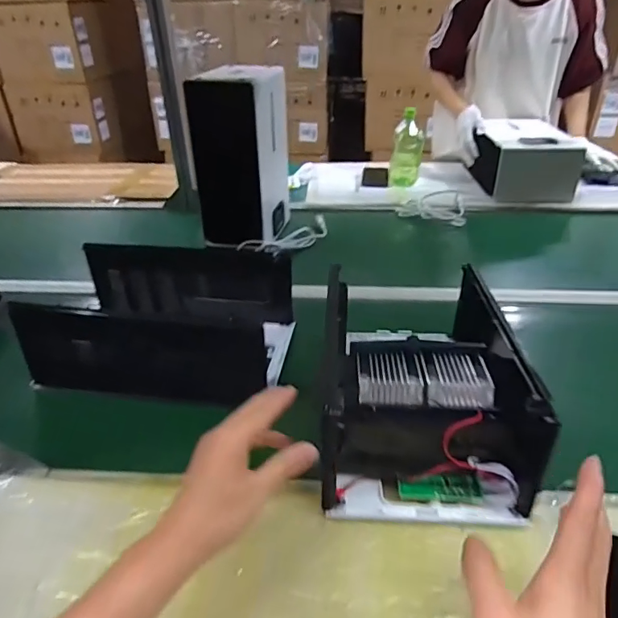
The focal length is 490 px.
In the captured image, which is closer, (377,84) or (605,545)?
(605,545)

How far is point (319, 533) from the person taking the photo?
0.48 m

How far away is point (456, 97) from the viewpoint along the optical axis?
1452 millimetres

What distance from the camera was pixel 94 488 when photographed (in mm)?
527

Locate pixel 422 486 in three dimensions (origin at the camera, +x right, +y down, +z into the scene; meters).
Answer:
(0.119, 0.186, 0.514)

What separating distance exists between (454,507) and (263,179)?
27.49 inches

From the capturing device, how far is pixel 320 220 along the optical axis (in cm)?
114.8

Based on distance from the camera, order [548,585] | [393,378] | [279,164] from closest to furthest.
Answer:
[548,585] → [393,378] → [279,164]

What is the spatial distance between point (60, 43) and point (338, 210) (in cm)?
186.4

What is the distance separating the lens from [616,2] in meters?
2.17

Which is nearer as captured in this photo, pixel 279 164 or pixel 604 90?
pixel 279 164

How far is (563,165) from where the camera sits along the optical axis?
115.7 cm

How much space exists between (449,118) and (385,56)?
40.31 inches

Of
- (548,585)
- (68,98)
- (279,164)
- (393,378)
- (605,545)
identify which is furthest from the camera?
(68,98)

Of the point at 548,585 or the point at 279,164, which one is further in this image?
the point at 279,164

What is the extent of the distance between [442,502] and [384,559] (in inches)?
3.49

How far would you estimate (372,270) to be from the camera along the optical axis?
4.433 ft

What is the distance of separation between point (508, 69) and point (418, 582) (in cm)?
134.3

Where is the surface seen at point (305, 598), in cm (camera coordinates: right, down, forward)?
(-0.3, 25.4, 43.0)

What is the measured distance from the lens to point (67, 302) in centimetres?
91.3

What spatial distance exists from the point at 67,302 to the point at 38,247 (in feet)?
2.45

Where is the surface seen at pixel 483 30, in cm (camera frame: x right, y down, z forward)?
(46.4, -74.2, 130.4)

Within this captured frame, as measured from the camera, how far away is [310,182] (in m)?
1.40
